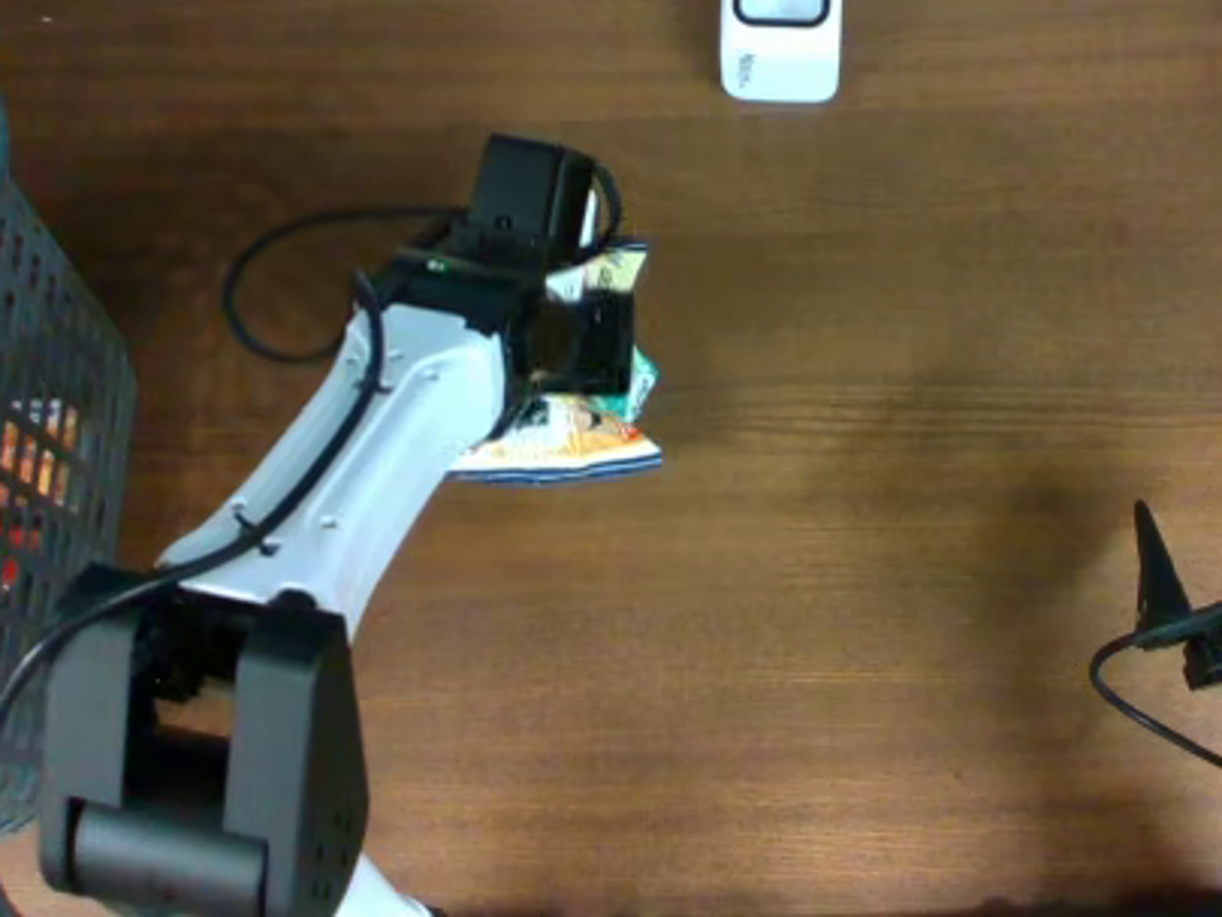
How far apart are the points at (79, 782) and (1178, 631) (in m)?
0.507
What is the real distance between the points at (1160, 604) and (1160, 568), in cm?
2.4
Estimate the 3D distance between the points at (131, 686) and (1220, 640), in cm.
50.1
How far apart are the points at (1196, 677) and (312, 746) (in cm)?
46.9
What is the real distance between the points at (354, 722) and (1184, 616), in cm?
42.1
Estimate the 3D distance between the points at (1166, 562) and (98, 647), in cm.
51.1
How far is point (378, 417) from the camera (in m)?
0.536
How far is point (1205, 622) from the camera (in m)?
0.701
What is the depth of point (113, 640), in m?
0.440
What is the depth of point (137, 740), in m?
0.475
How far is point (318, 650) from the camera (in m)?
0.437
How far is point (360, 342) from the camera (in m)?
0.575
